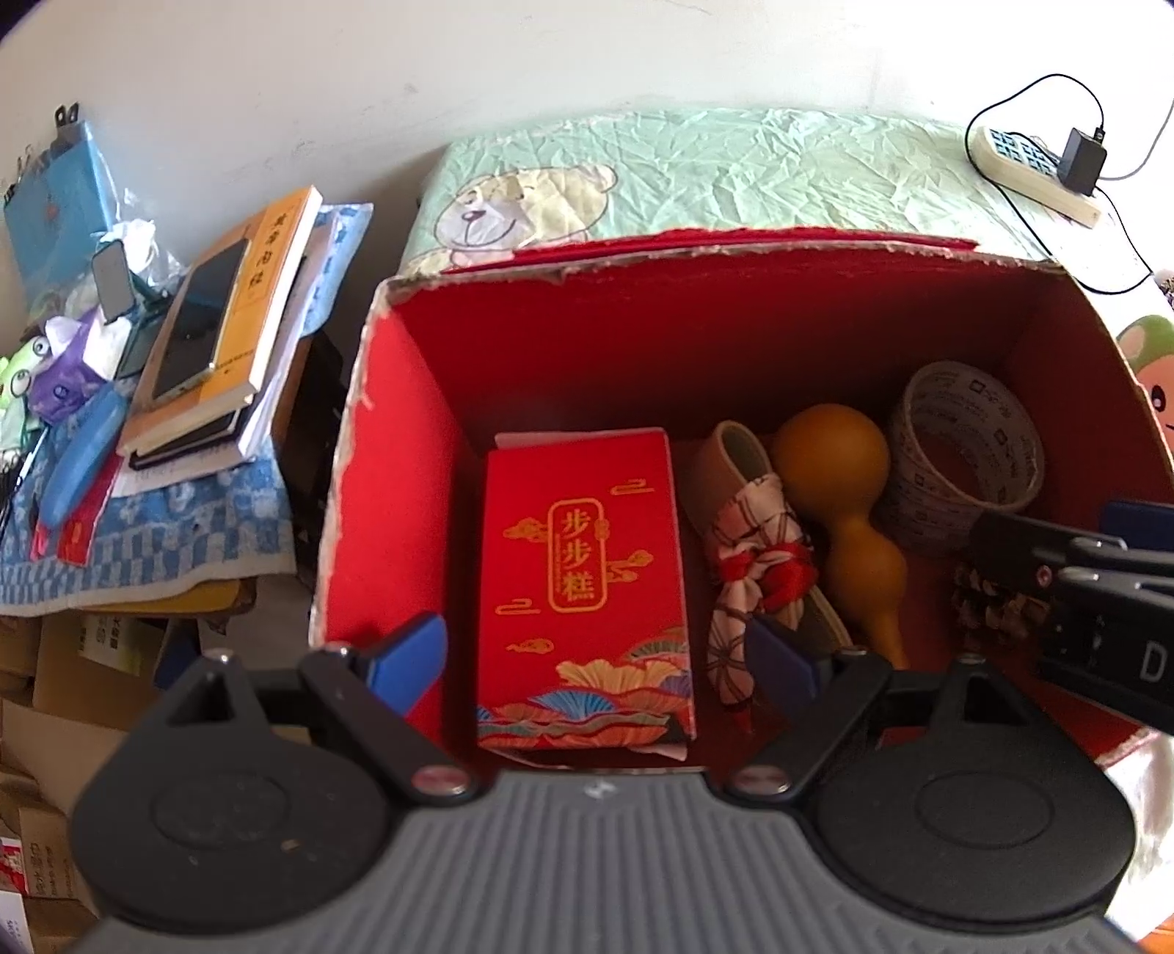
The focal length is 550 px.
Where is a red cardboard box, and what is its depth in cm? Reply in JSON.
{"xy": [756, 329], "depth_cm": 21.3}
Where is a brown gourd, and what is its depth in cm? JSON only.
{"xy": [829, 455], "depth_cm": 22.2}
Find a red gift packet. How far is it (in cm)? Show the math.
Position in the image: (580, 641)
Edges: (481, 598), (682, 585)
Size in pixels = sqrt((682 - 481)**2 + (598 - 585)**2) = 201 px
Real size ~ 8.0 cm
Depth = focal length * real size / size in pixels = 550 * 8.0 / 201 = 21.9 cm
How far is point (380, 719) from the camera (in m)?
0.071
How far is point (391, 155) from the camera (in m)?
0.502
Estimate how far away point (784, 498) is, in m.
0.234
